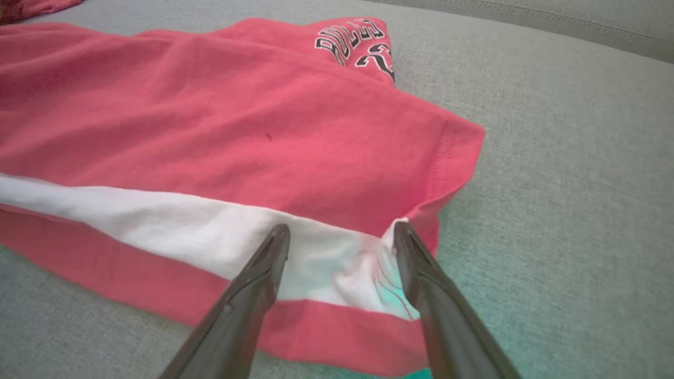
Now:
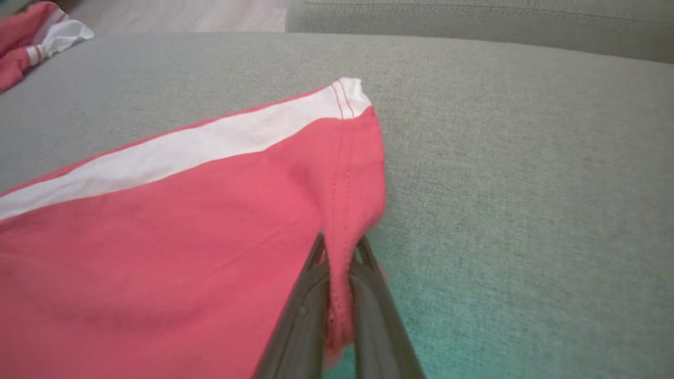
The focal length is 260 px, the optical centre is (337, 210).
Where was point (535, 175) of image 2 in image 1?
[591, 107]
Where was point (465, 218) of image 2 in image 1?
[542, 127]
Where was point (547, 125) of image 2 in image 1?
[595, 78]
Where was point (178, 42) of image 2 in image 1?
out of view
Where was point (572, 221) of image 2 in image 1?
[623, 139]
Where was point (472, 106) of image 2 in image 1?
[534, 58]
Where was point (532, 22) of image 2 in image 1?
[560, 27]
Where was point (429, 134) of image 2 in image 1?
[503, 71]
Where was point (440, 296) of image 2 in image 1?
[530, 176]
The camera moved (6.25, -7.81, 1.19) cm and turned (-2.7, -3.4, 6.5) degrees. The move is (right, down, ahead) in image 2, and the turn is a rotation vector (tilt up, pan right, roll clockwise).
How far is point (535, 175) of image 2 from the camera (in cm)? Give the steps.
Same point in image 1: (591, 107)
Lens distortion: too large to triangulate
Depth by eye ≈ 14.2 cm
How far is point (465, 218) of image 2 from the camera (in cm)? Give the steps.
Same point in image 1: (542, 127)
Lens distortion: small
With the camera's turn undone = (542, 127) rotated by (2.7, 3.4, -6.5) degrees = (560, 83)
Parallax in y = 83 − 218 = -135 px
Pixels from centre = 83 − 210 = -127 px
Depth = (focal length × move down − pixels from centre × move ahead) / parallax = (260 × (-7.81) − (-127) × 1.19) / (-135) = (-2030.6 − (-151.13)) / (-135) = -1879.47 / (-135) = 13.9 cm
